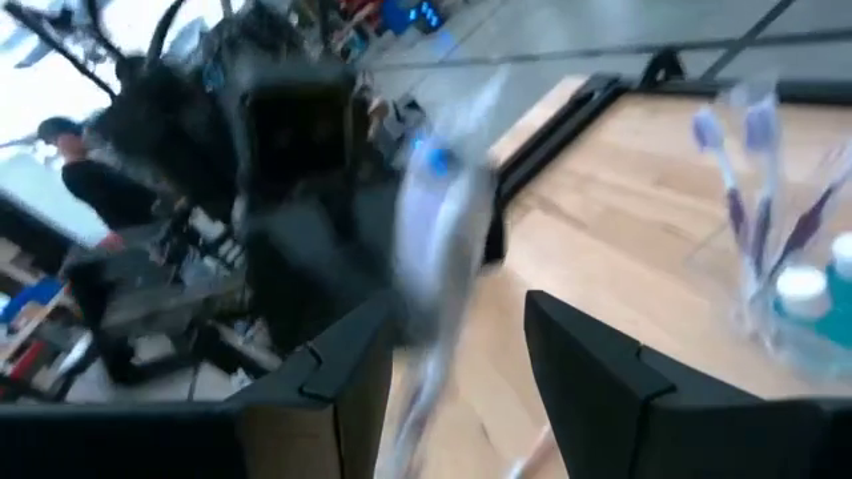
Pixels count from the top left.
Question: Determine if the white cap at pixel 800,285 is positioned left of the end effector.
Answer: Nope

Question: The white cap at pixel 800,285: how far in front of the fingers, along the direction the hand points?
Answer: The white cap at pixel 800,285 is 13.1 cm ahead.

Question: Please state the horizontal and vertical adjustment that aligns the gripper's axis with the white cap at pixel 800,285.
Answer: It's 21.1 cm to the right and 6.0 cm down.

